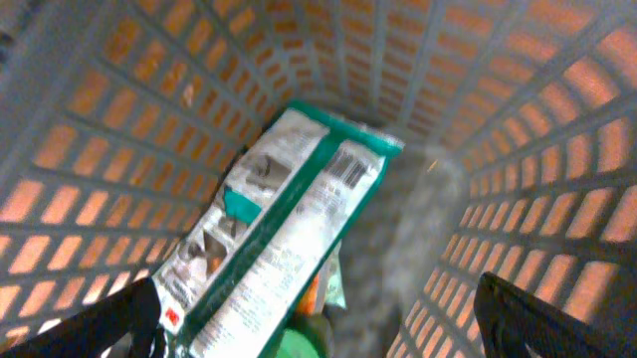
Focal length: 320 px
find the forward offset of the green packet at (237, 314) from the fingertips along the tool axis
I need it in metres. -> Estimated 0.127 metres.
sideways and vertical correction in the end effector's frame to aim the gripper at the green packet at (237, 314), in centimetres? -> Move the gripper 7.0 centimetres to the left and 15.5 centimetres down.
